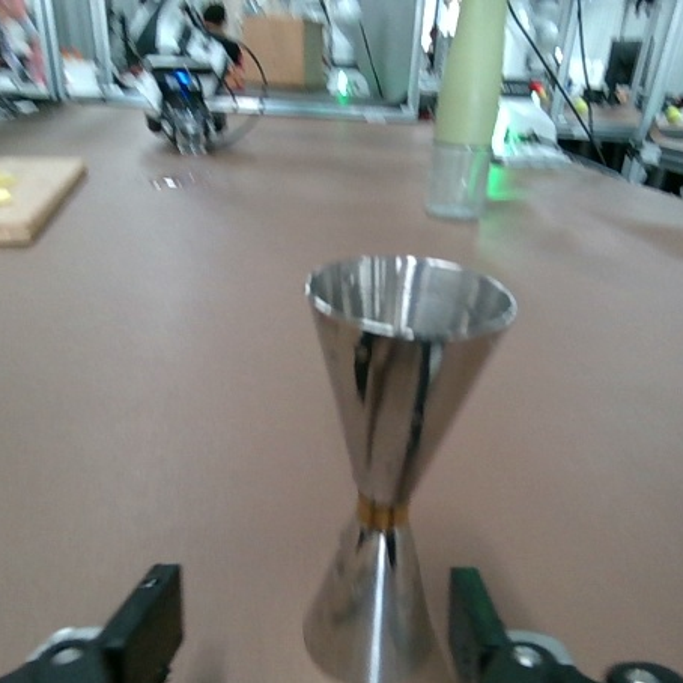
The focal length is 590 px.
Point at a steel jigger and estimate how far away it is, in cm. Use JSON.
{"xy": [399, 450], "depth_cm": 14.0}
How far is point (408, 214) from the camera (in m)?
0.696
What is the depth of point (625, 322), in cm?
43.5
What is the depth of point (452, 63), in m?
0.633
